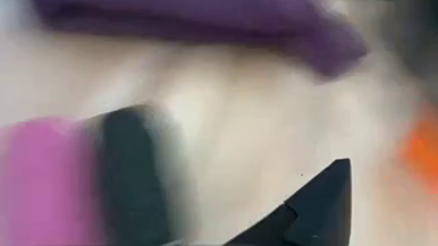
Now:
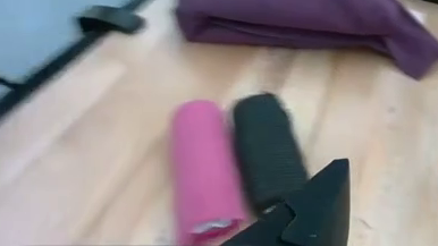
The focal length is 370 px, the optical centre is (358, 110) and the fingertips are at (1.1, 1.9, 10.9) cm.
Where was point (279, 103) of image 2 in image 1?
[158, 117]
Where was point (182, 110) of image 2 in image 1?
[19, 132]
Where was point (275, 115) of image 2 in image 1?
[148, 135]
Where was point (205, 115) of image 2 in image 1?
[52, 137]
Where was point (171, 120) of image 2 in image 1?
[7, 141]
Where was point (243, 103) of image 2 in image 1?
[109, 119]
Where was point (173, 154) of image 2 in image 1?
[6, 191]
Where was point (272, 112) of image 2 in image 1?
[146, 132]
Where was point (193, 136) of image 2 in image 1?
[34, 168]
